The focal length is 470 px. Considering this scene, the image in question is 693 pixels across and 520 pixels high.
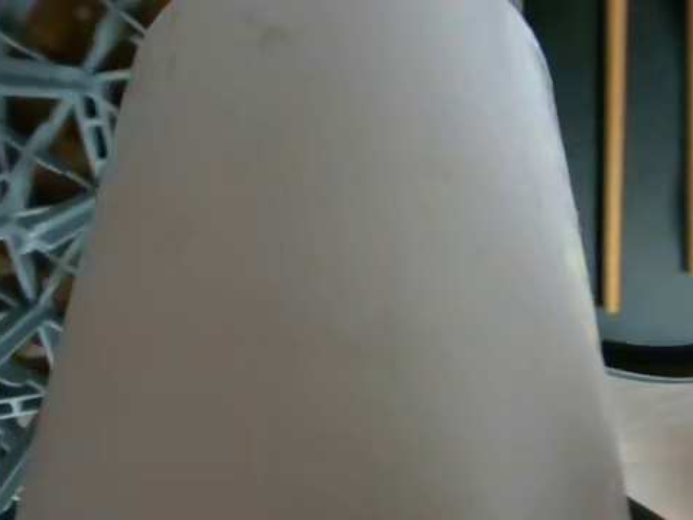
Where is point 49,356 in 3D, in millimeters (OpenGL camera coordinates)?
(-159, -51, -243)

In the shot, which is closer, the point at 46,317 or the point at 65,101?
the point at 65,101

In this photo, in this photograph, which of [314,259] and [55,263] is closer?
[314,259]

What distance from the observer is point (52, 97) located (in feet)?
0.682

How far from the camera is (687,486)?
367mm

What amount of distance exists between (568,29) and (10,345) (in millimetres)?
310

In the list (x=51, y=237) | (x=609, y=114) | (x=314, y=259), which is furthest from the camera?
(x=609, y=114)

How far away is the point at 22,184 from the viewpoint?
21.5 cm

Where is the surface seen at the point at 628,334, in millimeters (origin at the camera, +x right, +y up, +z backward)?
(182, -48, -309)

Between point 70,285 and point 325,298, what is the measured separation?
22.4cm

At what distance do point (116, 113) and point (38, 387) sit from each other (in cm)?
15.6

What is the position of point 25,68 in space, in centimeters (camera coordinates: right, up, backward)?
(-14.1, 8.4, -19.8)

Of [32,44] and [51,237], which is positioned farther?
[32,44]

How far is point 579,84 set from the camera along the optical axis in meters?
0.251

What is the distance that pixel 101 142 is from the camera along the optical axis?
0.215 metres

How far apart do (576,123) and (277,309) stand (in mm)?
248

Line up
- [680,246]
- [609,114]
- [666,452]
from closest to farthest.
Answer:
[609,114], [680,246], [666,452]

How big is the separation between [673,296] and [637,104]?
127 mm

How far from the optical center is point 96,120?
0.210m

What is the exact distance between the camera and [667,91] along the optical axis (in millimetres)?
260

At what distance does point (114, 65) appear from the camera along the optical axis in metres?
0.208

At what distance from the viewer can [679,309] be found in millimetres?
308

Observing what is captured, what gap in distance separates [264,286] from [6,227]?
8.55 inches
